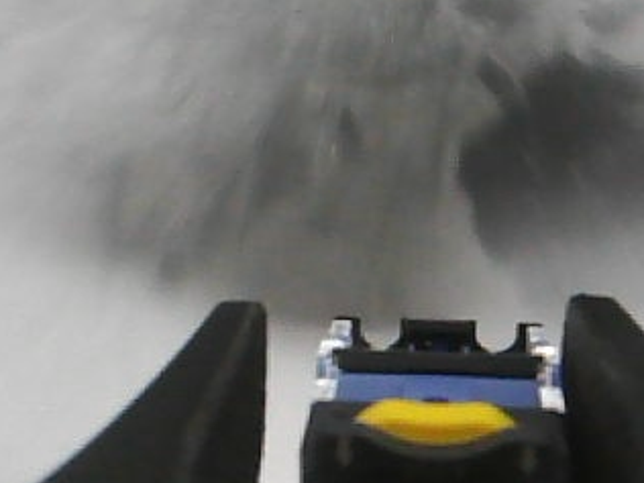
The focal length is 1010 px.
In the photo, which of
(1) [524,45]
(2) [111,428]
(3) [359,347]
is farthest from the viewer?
(1) [524,45]

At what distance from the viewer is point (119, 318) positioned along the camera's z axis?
0.199 meters

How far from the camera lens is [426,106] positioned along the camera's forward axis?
192mm

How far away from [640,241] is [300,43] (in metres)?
0.076

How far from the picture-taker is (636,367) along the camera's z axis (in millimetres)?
99

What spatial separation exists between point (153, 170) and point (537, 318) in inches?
3.10

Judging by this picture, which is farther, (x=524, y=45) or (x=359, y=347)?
(x=524, y=45)

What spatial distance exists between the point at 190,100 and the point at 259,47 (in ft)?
0.055

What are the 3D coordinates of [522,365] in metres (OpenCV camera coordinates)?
(0.022, 0.014, 0.112)

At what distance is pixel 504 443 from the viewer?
0.096 m

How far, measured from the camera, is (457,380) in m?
0.108

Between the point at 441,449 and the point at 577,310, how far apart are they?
2.8 centimetres

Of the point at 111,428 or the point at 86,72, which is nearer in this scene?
the point at 111,428

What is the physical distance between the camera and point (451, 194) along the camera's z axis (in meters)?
0.193

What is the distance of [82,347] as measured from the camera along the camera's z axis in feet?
0.654

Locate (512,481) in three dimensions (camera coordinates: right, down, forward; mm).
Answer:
(17, 22, 93)

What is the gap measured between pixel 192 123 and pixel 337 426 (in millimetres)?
109

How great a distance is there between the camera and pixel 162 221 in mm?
197

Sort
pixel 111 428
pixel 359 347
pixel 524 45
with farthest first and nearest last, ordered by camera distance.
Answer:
pixel 524 45, pixel 359 347, pixel 111 428

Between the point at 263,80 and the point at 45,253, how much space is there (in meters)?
0.052

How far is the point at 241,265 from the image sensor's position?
197 mm

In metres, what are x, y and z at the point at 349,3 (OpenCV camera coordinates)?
(0.005, -0.046, 0.192)

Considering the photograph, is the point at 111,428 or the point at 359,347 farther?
the point at 359,347
